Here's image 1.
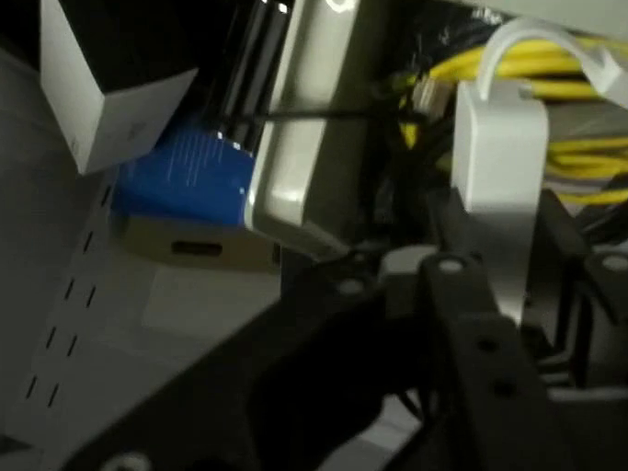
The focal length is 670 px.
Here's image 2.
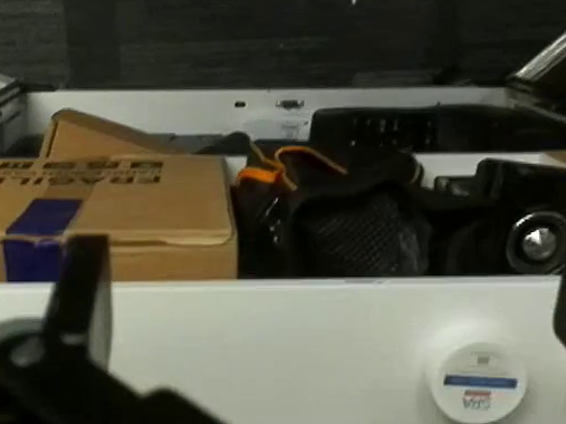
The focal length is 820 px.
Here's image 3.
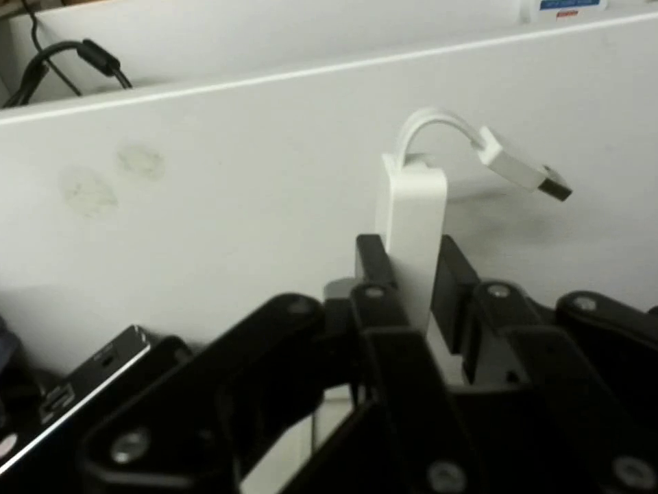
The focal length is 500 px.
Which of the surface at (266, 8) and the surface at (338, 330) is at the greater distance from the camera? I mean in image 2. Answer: surface at (266, 8)
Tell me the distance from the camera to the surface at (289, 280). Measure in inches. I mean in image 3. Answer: 8.9
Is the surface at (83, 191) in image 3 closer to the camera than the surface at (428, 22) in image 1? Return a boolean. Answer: true
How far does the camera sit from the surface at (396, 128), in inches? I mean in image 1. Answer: 11.1
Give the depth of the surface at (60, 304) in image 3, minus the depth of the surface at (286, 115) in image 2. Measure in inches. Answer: -42.0
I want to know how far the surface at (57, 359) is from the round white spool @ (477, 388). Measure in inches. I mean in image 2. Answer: 19.5
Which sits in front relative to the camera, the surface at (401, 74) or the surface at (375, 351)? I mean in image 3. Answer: surface at (375, 351)
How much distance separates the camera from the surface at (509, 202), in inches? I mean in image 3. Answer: 8.2
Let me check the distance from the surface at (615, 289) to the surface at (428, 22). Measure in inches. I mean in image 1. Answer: 6.9
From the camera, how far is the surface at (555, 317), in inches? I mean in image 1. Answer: 5.2
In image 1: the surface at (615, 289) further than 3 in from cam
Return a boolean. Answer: true
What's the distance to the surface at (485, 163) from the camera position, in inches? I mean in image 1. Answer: 5.8
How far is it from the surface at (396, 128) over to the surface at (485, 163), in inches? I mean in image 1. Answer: 5.5
